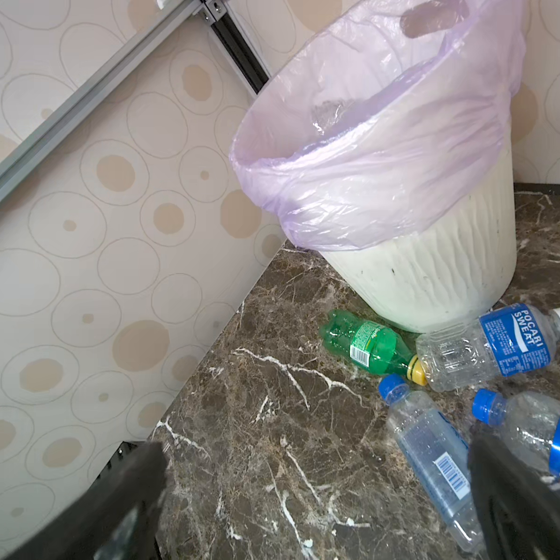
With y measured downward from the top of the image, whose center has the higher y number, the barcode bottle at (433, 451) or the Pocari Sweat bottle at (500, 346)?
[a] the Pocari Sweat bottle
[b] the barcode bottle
[b]
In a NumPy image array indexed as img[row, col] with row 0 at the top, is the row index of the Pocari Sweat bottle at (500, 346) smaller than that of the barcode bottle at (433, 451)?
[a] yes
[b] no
[a]
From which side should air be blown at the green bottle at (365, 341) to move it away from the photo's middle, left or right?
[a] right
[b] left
[b]
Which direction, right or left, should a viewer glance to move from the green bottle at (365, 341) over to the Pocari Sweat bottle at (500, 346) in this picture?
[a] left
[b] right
[b]
